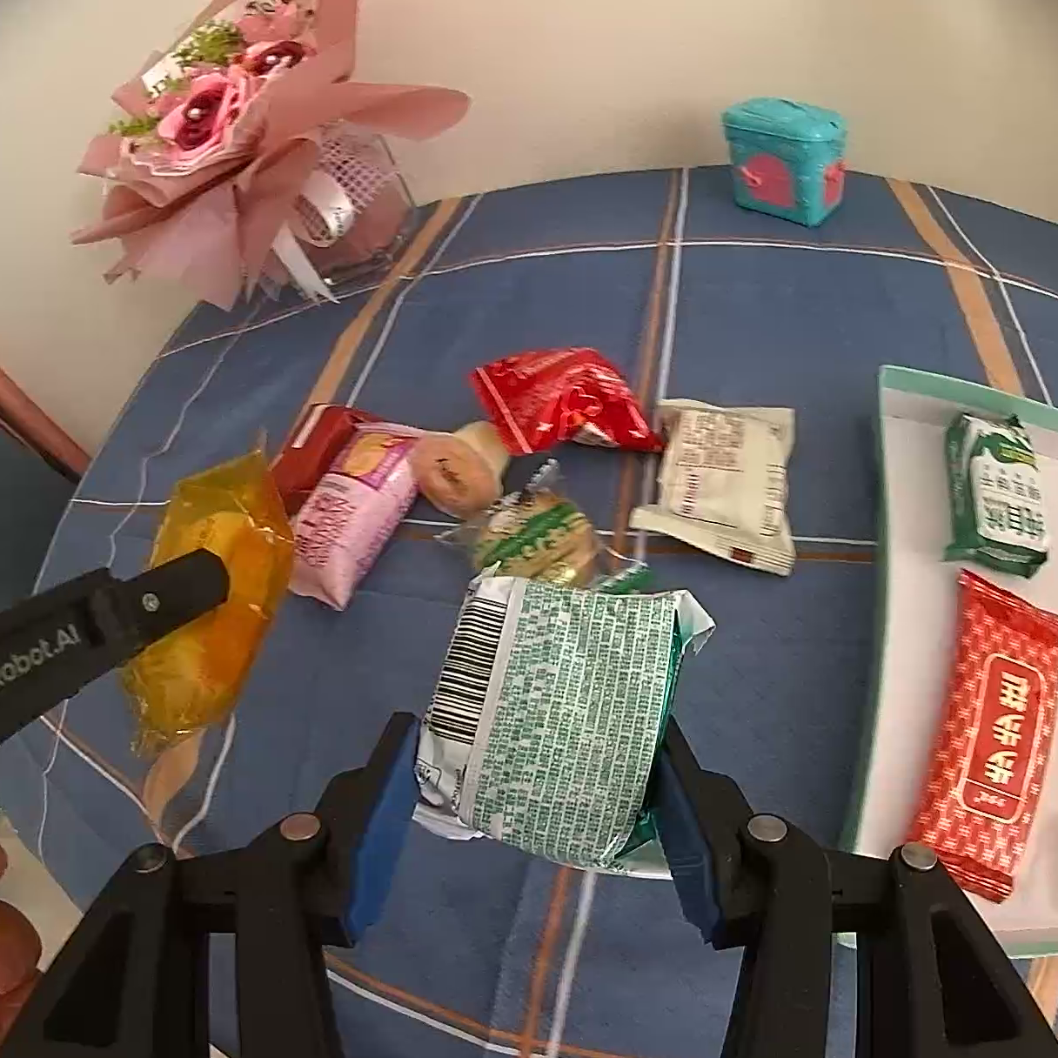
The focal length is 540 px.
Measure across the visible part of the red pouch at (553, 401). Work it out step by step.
True span ≈ 7.0 cm
Edges: (480, 404), (636, 399)
Span in pixels = √((636 - 480)² + (404 - 399)²) = 156 px
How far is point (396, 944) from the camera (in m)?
0.175
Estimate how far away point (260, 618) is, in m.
0.166
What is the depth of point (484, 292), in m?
0.337
